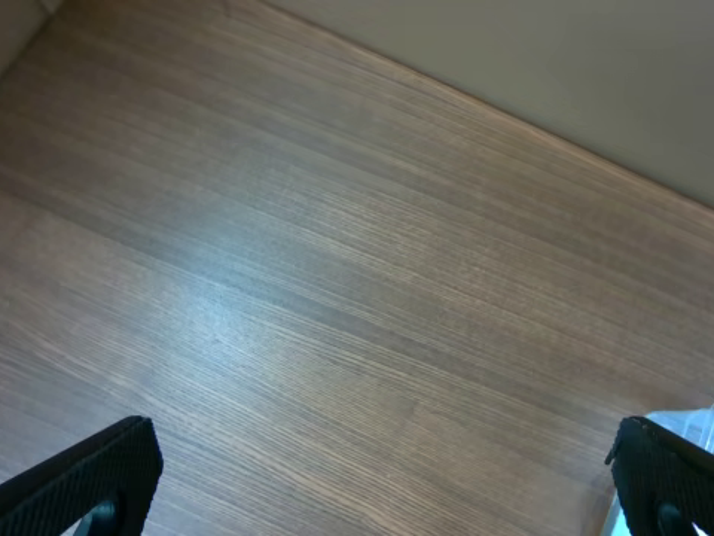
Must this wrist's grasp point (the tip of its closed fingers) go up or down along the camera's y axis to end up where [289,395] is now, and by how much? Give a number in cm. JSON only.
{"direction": "down", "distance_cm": 6.9}

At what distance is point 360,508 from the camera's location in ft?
1.228

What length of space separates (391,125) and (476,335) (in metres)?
0.211

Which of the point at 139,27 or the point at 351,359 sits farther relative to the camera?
the point at 139,27

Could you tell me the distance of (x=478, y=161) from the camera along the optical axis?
44.8 centimetres

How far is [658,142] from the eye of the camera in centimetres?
39.9

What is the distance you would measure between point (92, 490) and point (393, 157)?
1.327 ft

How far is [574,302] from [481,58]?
0.230 metres

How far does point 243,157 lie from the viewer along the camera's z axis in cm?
45.1

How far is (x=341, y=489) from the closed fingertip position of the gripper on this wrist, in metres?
0.316

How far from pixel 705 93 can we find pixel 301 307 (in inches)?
13.81

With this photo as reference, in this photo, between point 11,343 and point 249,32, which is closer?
point 11,343

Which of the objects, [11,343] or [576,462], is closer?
[576,462]

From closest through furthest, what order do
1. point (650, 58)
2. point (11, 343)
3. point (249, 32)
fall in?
point (650, 58) → point (11, 343) → point (249, 32)

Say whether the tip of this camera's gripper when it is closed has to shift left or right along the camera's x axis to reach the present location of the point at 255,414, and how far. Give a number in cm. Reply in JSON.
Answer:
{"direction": "left", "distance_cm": 8.7}

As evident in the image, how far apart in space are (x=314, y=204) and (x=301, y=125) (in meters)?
0.081

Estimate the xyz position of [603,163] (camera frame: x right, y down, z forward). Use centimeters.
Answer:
(23.7, -10.1, 44.7)

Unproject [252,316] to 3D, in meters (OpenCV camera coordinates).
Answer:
(-0.087, 0.041, 0.413)

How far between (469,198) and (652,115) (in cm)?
16.3

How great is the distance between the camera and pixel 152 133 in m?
0.458

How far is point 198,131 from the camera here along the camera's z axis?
0.458m

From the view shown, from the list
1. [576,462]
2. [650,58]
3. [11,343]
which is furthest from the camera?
[11,343]

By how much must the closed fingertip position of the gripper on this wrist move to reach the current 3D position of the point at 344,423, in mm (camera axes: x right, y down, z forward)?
(-16, 91, 295)

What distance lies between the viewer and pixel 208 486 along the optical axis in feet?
1.247

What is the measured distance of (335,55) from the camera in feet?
1.569

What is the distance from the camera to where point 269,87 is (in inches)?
18.50

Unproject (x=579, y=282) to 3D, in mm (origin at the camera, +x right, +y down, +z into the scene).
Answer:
(199, 13, 418)
